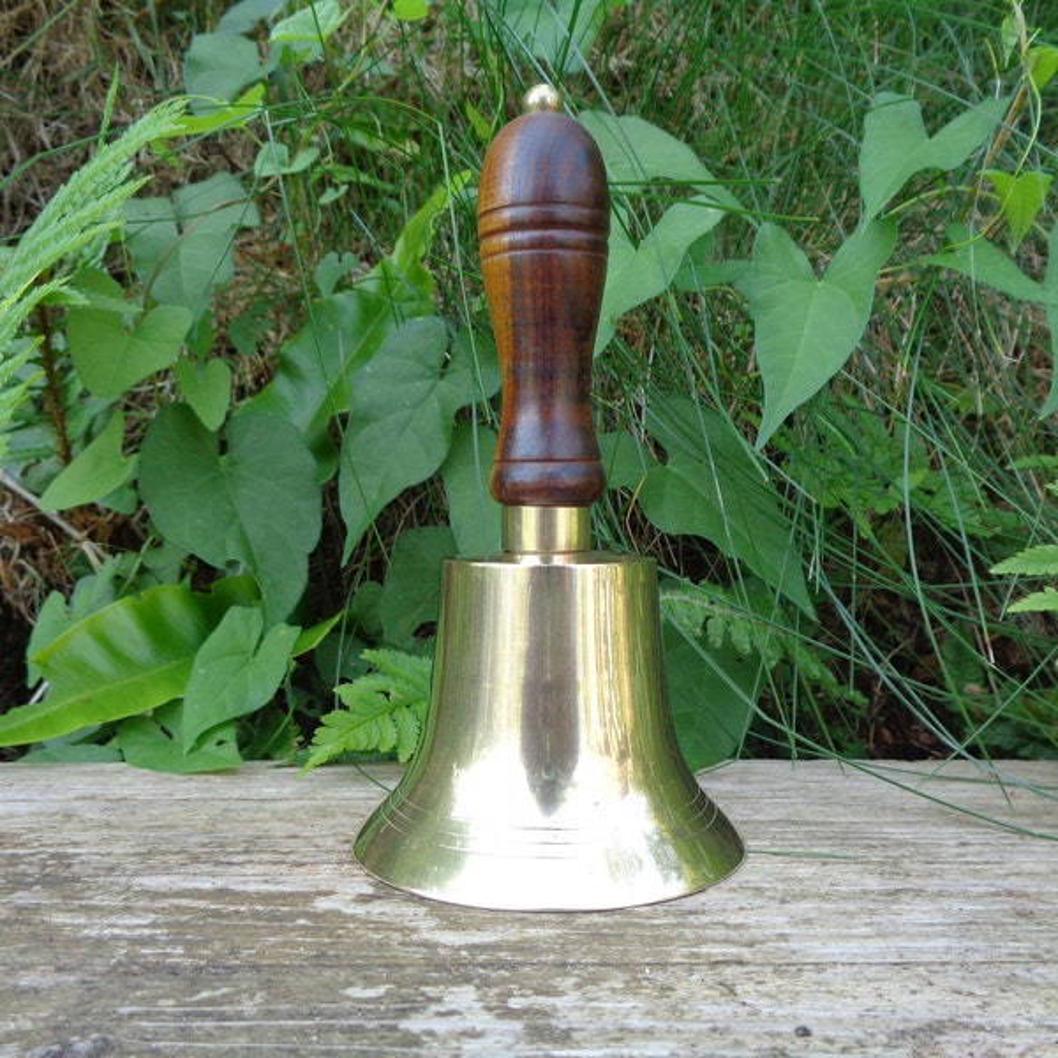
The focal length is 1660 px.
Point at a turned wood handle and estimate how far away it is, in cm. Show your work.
Position in the image: (545, 304)
Endpoints: (542, 110), (545, 505)
Apparent span = sqrt((545 - 542)^2 + (505 - 110)^2) = 395 px
Real span: about 11.8 cm
Depth = focal length * real span / apparent span = 1660 * 11.8 / 395 = 49.6 cm
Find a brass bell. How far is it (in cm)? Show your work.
Position in the image: (545, 610)
Endpoints: (545, 96), (552, 907)
Apparent span = sqrt((552 - 545)^2 + (907 - 96)^2) = 811 px
Real span: about 25.0 cm
Depth = focal length * real span / apparent span = 1660 * 25.0 / 811 = 51.2 cm
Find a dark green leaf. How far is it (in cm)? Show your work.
Position in the image: (235, 498)
Endpoints: (156, 418), (307, 568)
Apparent span = sqrt((307 - 156)^2 + (568 - 418)^2) = 213 px
Real span: about 8.7 cm
Depth = focal length * real span / apparent span = 1660 * 8.7 / 213 = 67.8 cm
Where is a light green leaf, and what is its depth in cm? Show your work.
Position in the image: (350, 337)
Endpoints: (290, 418), (459, 178)
Apparent span = sqrt((459 - 290)^2 + (418 - 178)^2) = 294 px
Real span: about 12.6 cm
Depth = focal length * real span / apparent span = 1660 * 12.6 / 294 = 71.1 cm
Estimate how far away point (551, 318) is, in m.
0.498
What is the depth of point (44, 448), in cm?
73.1
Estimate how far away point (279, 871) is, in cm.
52.5
